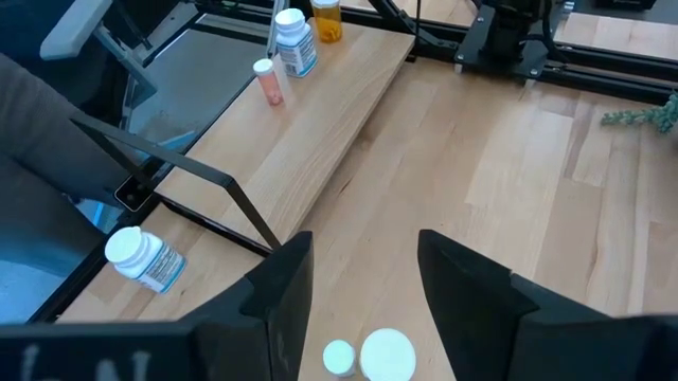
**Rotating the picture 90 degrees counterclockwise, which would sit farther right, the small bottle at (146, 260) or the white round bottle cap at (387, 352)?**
the white round bottle cap

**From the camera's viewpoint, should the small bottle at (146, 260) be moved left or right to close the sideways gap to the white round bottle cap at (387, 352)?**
right

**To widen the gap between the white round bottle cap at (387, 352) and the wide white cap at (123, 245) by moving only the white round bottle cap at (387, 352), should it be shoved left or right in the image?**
right

